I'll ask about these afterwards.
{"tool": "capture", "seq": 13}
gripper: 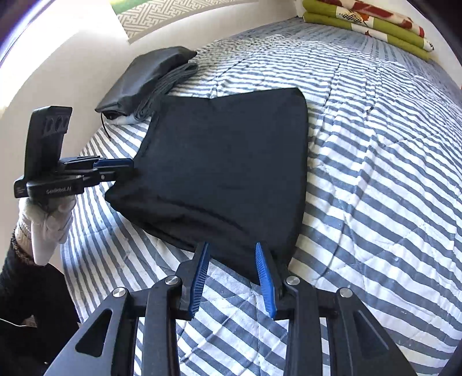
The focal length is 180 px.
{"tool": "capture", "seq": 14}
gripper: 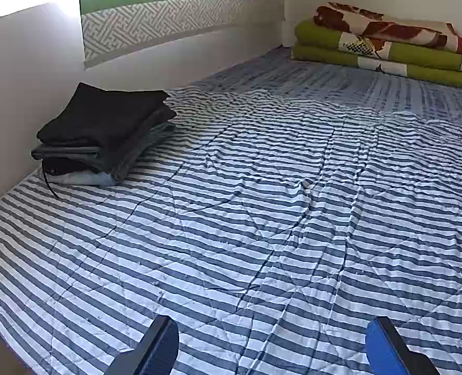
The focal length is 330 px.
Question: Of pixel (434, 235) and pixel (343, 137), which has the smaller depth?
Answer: Pixel (434, 235).

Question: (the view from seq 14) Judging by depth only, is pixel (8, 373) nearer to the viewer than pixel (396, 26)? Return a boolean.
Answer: True

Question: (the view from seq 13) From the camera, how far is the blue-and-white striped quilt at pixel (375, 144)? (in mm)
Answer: 152 mm.

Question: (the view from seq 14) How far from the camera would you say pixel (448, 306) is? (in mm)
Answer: 295 mm.

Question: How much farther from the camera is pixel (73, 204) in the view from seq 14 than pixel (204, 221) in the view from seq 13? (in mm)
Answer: 402 mm.

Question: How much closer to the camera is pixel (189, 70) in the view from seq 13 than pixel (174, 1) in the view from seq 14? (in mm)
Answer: 585 mm.

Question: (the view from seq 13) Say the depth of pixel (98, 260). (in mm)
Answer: 208 mm.

